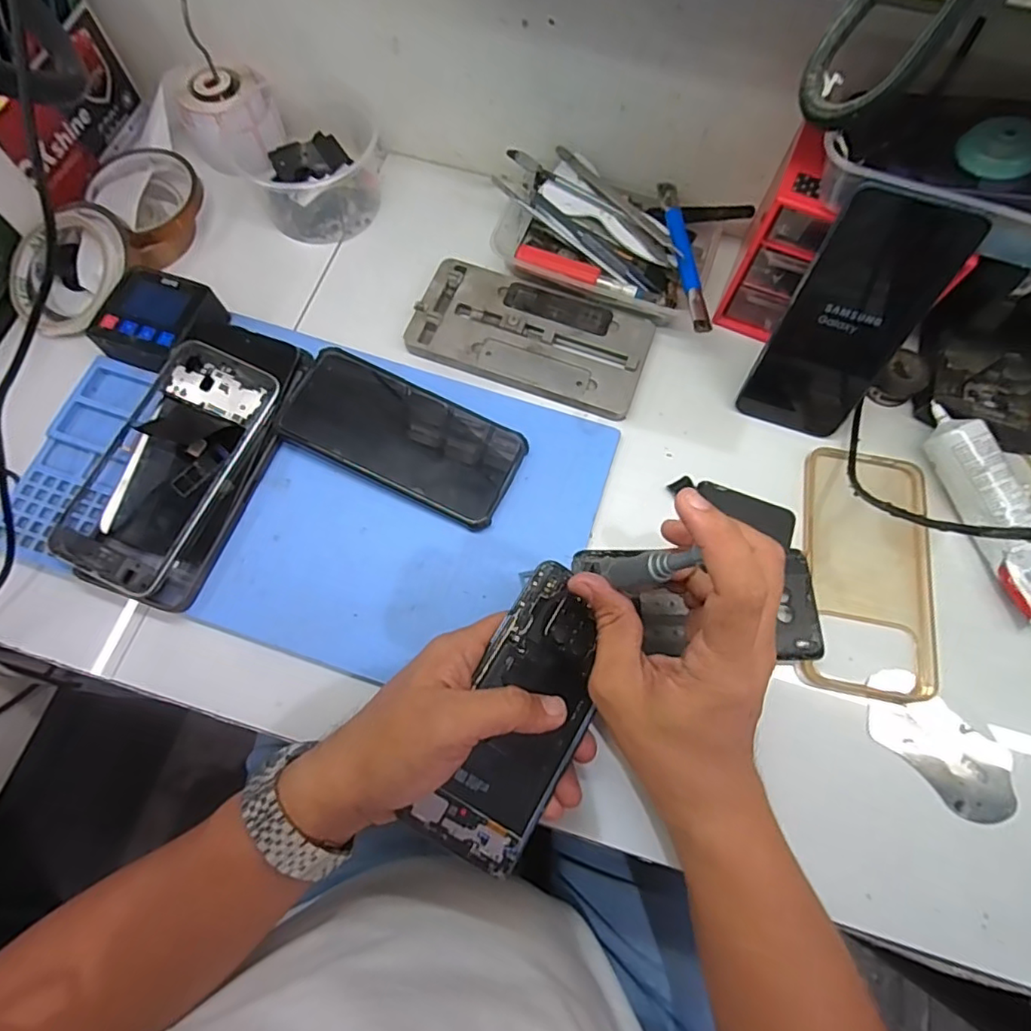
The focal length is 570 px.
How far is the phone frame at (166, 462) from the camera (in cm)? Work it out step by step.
Edges: (236, 357), (109, 591)
Actual size parallel to the image plane ~ 17.6 cm
Size in pixels = sqrt((236 - 109)**2 + (591 - 357)**2) = 266 px
Depth = focal length * actual size / size in pixels = 570 * 17.6 / 266 = 37.7 cm
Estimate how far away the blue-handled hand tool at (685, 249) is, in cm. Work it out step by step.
Edges: (665, 183), (704, 333)
Actual size parallel to the image plane ~ 11.8 cm
Size in pixels = sqrt((704 - 665)**2 + (333 - 183)**2) = 155 px
Depth = focal length * actual size / size in pixels = 570 * 11.8 / 155 = 43.4 cm
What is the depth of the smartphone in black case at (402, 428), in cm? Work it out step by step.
Edges: (296, 386), (509, 487)
Actual size parallel to the image plane ~ 16.6 cm
Size in pixels = sqrt((509 - 296)**2 + (487 - 386)**2) = 236 px
Depth = focal length * actual size / size in pixels = 570 * 16.6 / 236 = 40.1 cm
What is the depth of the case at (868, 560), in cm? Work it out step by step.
Edges: (873, 455), (868, 699)
Actual size parallel to the image plane ~ 16.7 cm
Size in pixels = sqrt((873 - 868)**2 + (699 - 455)**2) = 244 px
Depth = focal length * actual size / size in pixels = 570 * 16.7 / 244 = 39.0 cm
